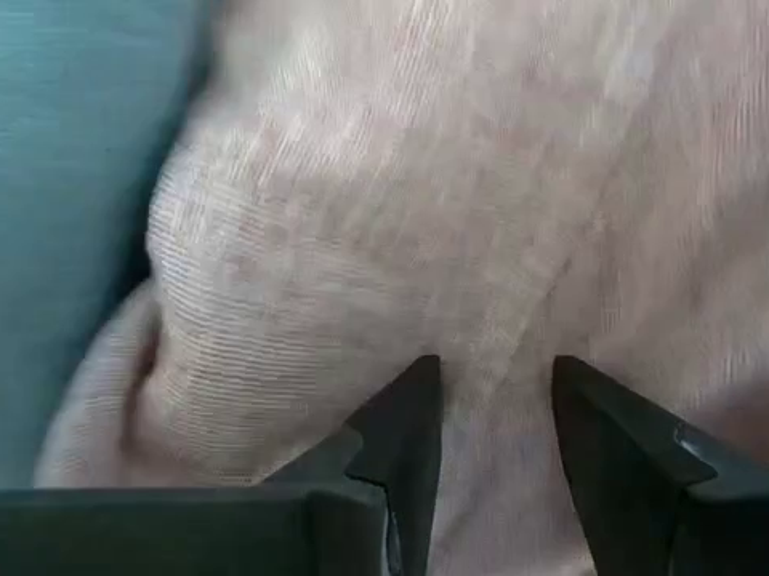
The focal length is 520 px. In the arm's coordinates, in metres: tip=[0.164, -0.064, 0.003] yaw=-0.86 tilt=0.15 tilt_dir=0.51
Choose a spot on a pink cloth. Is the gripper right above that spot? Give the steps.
Pink cloth: at (492, 392)
Spot straight below the gripper: (495, 383)
Error right in the picture ≈ -0.001 m
Error up in the picture ≈ -0.002 m
Picture right, in the arm's axes = (cos(yaw), sin(yaw)) = (cos(-0.86), sin(-0.86)) = (0.652, -0.758)
Picture up, in the arm's axes = (-sin(yaw), cos(yaw)) = (0.758, 0.652)
Move = error right × picture right + error up × picture up = -0.001 × (0.652, -0.758) + (-0.002) × (0.758, 0.652) = (-0.002, -0.001) m
Goal = tip + move = (0.164, -0.064) + (-0.002, -0.001) = (0.162, -0.065) m
Length of the move = √((-0.002)² + (-0.001)²) = 0.002 m
Lined up (within 0.02 m)? 0.002 < 0.02, so yes
